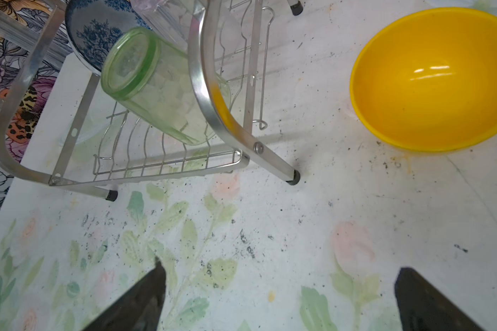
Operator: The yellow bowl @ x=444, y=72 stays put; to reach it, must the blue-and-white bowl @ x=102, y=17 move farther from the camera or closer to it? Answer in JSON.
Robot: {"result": "closer"}
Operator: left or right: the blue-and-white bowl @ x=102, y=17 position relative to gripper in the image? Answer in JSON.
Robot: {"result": "left"}
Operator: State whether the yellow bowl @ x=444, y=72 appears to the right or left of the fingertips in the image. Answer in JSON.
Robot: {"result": "right"}
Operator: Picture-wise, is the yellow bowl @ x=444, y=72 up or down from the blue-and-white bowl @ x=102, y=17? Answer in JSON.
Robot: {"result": "down"}
